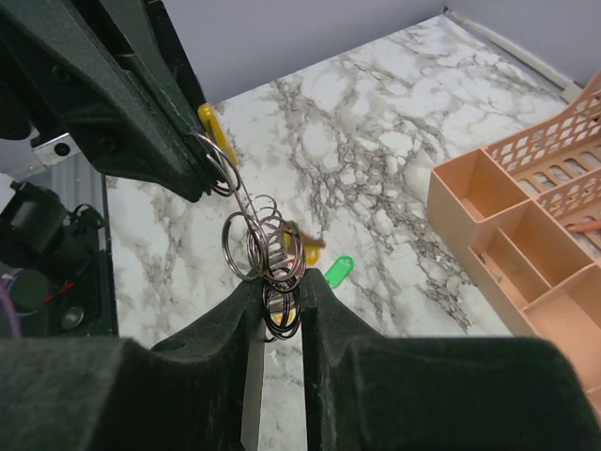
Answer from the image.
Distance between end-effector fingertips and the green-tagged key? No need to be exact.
~31 cm
